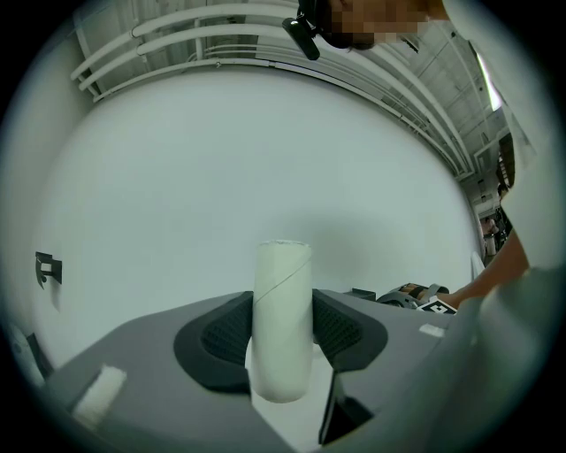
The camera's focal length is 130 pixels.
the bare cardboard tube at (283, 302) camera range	95 millimeters
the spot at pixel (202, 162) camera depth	351 millimeters
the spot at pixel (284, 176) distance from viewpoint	393 millimeters
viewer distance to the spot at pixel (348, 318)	62 millimeters
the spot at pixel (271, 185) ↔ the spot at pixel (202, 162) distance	227 millimeters
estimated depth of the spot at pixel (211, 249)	290 millimeters
